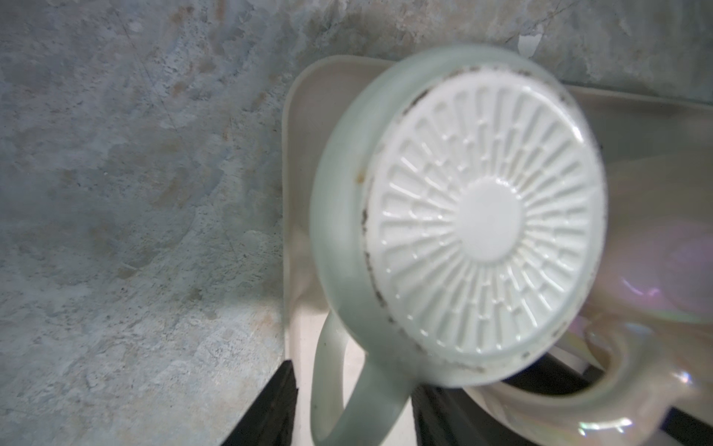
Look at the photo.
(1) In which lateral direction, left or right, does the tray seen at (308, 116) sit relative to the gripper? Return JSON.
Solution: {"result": "left"}
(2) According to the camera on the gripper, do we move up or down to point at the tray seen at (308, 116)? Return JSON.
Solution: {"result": "up"}
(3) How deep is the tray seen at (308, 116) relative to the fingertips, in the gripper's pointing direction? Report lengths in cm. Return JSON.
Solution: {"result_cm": 9.1}
